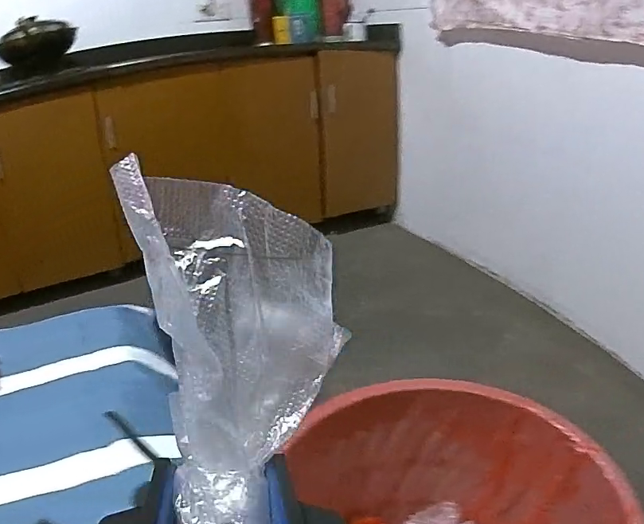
Report the point-to-point distance between pixel (310, 25) and the red basket at (613, 500). Answer in m.
About 2.01 metres
Which one is more distant from the lens: pixel (98, 50) or pixel (525, 403)?
Pixel (98, 50)
Distance, pixel (538, 266) to pixel (372, 264)? Answer in m.
About 0.60 metres
